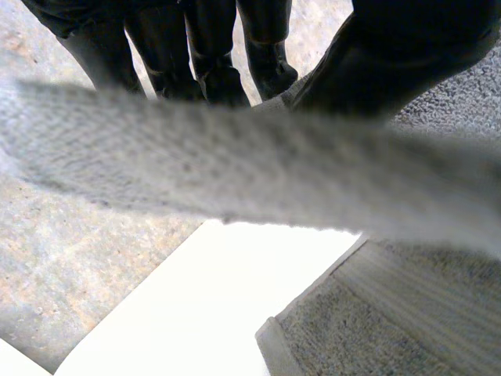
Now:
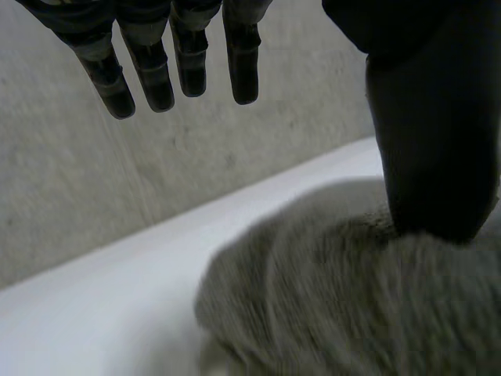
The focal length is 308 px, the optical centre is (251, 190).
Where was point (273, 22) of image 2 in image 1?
out of view
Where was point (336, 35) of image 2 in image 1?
out of view
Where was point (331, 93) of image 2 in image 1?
out of view
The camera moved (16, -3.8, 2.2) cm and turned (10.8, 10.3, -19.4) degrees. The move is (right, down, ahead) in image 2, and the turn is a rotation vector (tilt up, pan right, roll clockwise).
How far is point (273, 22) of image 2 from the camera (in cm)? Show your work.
Match in image 1: out of view, so can't triangulate
Depth ≈ 75.7 cm
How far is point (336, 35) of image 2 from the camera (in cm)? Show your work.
Match in image 1: out of view, so can't triangulate
Depth ≈ 86.7 cm
